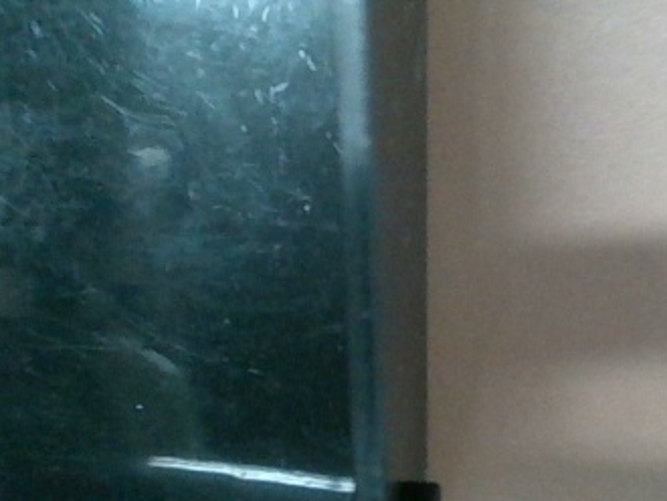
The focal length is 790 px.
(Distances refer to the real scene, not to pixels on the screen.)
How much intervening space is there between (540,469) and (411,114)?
3.94 inches

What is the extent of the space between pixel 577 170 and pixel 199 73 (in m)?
0.10

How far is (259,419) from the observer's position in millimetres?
218

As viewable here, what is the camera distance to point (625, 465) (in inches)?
7.30

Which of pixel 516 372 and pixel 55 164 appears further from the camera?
pixel 55 164

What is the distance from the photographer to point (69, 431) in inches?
9.17

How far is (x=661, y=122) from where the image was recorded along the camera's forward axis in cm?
17.3

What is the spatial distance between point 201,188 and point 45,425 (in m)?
0.09

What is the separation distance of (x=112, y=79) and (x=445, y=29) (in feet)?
0.28

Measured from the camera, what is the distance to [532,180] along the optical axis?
0.18m

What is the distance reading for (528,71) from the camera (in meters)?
0.18

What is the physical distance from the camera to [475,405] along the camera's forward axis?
19.6 cm

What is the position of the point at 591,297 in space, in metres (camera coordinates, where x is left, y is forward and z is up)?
(-0.062, 0.183, -0.012)

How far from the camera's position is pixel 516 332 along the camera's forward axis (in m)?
0.19

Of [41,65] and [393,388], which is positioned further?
[41,65]

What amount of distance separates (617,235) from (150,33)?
0.12 metres

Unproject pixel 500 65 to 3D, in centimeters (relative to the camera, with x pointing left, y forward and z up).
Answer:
(-4.0, 18.3, 4.4)

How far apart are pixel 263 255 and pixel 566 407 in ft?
0.28

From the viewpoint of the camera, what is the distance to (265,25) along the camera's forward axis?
0.626 feet

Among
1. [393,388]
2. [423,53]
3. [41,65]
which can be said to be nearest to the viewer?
[393,388]

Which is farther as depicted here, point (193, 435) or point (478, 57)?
point (193, 435)

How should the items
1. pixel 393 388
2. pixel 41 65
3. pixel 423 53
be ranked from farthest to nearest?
1. pixel 41 65
2. pixel 423 53
3. pixel 393 388

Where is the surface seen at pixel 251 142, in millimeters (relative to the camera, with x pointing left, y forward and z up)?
(20, 200, 27)
